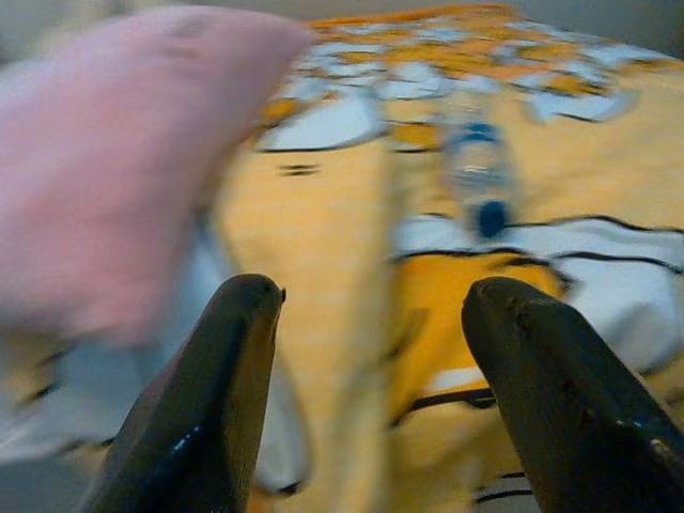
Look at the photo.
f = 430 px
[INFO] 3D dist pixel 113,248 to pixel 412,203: 9 in.
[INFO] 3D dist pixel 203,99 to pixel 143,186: 4 in.
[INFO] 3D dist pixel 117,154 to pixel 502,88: 22 in.
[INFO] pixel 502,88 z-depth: 25 in.
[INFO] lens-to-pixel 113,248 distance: 10 in.
